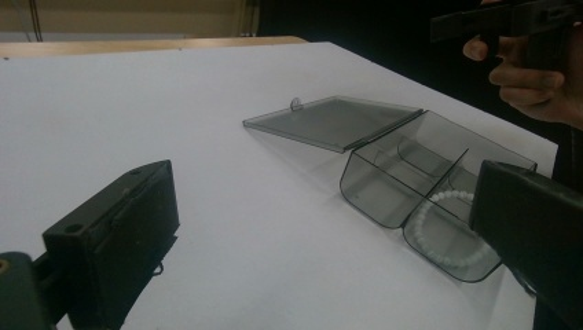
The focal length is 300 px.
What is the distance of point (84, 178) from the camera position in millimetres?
207

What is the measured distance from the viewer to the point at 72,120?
256mm

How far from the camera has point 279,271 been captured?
185mm

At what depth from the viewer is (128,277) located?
0.211 ft

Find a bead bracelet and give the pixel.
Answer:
(448, 228)

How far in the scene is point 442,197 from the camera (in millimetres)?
254

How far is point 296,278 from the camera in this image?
0.601 feet

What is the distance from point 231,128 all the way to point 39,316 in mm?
271

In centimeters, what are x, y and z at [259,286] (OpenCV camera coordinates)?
(-1.9, 7.1, 17.3)

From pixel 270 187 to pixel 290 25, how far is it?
4.384ft

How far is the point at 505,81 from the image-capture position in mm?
318

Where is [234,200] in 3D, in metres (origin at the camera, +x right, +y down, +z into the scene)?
(-0.043, 0.026, 0.225)

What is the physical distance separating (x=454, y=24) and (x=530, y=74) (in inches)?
3.73

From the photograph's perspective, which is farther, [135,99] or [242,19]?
[242,19]

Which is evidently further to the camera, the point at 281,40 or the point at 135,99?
the point at 281,40

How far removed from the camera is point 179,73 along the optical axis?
38.4 cm

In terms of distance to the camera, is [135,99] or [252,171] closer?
[252,171]

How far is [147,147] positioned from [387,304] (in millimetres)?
217
